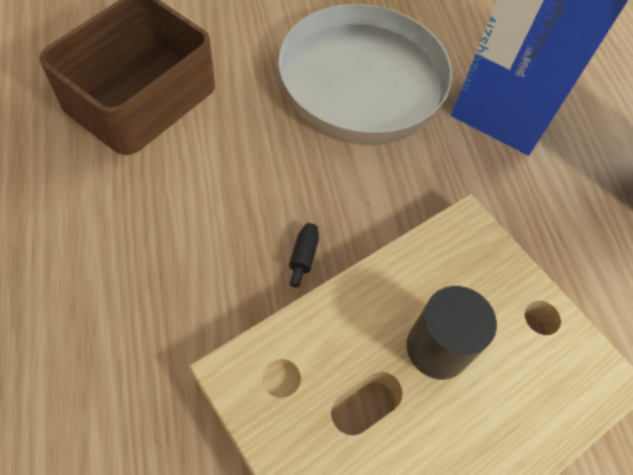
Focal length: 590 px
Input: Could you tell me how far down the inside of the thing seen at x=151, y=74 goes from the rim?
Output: Roughly 3.5 cm.
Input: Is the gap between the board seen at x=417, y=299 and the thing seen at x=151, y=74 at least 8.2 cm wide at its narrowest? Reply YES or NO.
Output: YES.
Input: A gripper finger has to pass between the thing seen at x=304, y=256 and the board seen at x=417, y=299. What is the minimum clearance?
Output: Roughly 1.0 cm.
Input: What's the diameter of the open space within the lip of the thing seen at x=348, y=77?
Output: Roughly 10.8 cm.
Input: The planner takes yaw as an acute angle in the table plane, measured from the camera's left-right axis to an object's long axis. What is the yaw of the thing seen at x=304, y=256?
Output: Roughly 76 deg.
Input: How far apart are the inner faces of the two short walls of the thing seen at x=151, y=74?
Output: Roughly 7.5 cm.
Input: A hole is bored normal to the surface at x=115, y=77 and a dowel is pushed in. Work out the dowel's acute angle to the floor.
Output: Roughly 90 deg.
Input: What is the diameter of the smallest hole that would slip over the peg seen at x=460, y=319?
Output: Roughly 3.1 cm.
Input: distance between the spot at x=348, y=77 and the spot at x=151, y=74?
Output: Roughly 12.6 cm.
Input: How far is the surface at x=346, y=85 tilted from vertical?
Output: Roughly 90 deg.
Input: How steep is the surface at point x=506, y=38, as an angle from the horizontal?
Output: Roughly 90 deg.
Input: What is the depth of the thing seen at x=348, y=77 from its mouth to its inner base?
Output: Roughly 1.4 cm.
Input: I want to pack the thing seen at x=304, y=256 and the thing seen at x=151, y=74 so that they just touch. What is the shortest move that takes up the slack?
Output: Roughly 10.8 cm.
